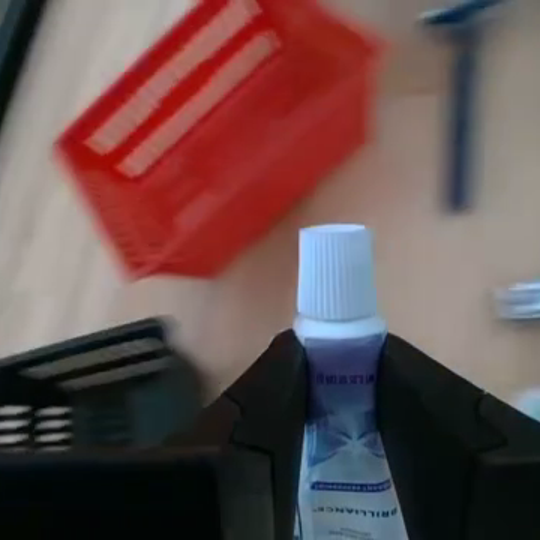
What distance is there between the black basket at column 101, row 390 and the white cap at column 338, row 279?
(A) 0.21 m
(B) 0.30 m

A

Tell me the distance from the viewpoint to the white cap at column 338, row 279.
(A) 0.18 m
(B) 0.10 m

B

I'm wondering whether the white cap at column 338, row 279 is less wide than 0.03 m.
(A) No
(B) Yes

B

